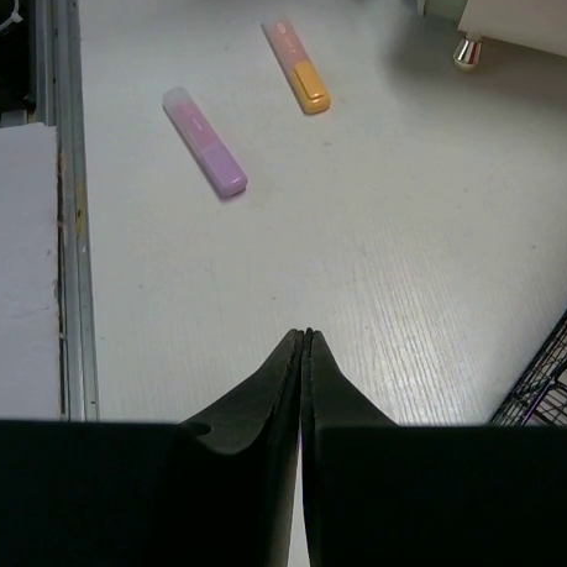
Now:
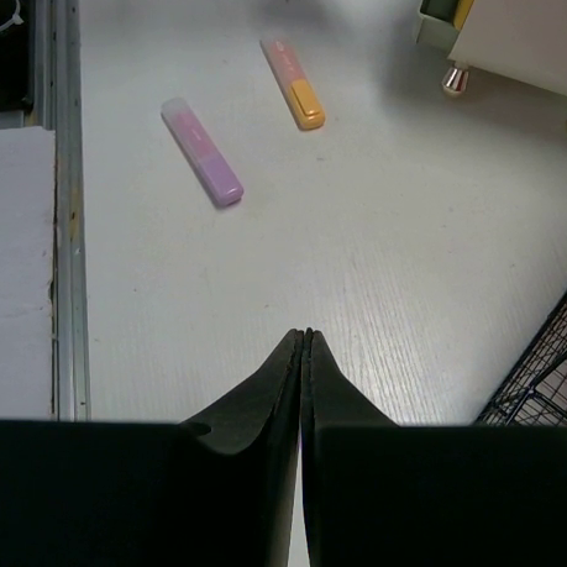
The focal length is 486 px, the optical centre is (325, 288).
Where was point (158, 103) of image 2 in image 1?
[159, 93]
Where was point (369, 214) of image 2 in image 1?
[379, 199]
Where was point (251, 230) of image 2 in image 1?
[256, 220]
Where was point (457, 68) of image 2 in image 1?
[469, 40]
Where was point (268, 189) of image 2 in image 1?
[273, 177]
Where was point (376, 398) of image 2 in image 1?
[389, 391]
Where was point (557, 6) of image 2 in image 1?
out of view
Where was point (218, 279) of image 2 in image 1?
[223, 273]
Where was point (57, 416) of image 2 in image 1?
[68, 417]
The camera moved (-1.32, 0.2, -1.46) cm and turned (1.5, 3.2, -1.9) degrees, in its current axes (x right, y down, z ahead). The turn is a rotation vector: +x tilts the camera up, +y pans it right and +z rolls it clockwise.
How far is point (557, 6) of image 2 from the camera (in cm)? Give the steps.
In image 1: out of view, so can't triangulate
Depth by eye ~ 32.5 cm
